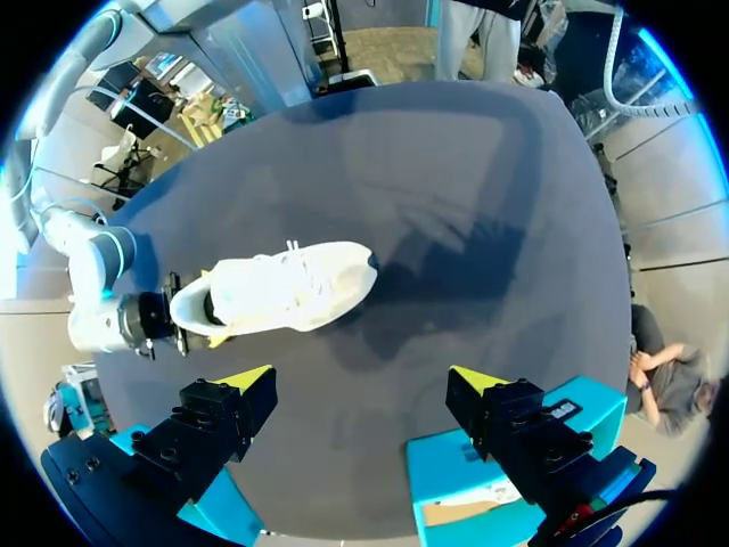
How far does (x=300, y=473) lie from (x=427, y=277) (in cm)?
42.8

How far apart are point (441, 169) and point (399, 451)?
0.471 m

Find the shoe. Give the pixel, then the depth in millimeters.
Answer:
(289, 292), 264 millimeters

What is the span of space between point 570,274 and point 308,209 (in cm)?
47.3

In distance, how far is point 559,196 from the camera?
324 millimetres

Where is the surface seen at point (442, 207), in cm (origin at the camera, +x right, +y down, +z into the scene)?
(12.1, -10.8, 34.2)

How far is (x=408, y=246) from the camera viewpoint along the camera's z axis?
34.4cm

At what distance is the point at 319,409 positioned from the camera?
341 mm

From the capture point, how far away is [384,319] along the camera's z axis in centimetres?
34.1

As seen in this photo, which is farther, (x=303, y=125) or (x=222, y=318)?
(x=303, y=125)

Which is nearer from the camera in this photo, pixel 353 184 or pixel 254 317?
pixel 254 317

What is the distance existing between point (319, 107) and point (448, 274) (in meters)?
0.381

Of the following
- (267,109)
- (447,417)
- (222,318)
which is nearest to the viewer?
(222,318)

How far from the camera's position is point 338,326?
0.346m

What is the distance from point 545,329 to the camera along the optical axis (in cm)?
31.6

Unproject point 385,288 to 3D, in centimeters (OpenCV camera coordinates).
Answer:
(3.2, 1.4, 34.3)

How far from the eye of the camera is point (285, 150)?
14.55 inches

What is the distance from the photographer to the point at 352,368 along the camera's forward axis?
1.118ft
